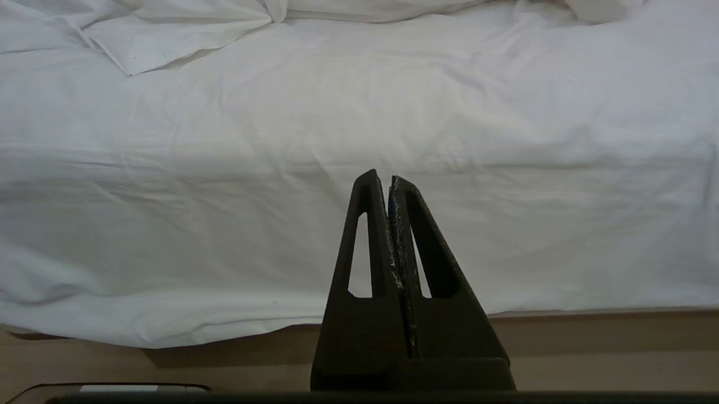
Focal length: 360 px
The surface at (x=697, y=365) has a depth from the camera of 0.73 m.
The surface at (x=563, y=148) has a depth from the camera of 0.35 m.
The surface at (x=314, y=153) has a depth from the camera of 0.35 m.
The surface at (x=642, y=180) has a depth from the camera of 0.36 m.
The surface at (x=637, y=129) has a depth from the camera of 0.35 m.
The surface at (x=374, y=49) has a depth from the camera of 0.45 m.
